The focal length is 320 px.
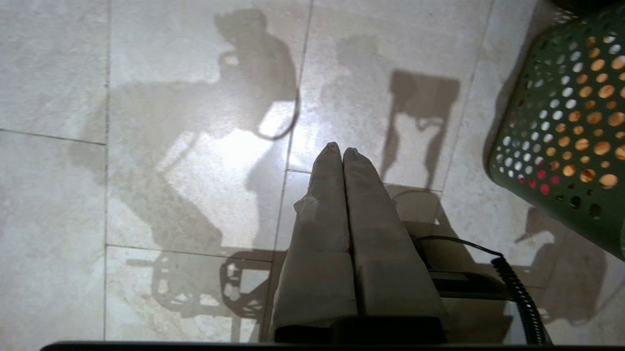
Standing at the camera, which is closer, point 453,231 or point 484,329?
point 484,329

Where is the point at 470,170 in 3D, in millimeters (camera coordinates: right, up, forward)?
(341, 21, 682)

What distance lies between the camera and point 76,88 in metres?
0.57

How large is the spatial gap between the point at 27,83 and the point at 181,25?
11.46 inches

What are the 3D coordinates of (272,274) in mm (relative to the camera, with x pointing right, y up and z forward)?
(-90, -209, 701)

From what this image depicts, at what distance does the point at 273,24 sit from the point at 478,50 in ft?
1.33

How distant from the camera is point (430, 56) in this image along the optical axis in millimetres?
620

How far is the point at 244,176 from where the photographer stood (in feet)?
2.10

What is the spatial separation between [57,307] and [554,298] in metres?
1.15

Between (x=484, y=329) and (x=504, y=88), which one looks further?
(x=504, y=88)

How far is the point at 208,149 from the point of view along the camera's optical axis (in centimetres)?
62.2

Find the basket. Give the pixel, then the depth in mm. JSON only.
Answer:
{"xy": [561, 136], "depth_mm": 493}

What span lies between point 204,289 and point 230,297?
0.190 feet

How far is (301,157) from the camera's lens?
0.64m

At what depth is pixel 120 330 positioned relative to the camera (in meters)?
0.70

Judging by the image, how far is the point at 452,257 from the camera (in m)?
0.73

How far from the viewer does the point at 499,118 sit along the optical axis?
660 mm
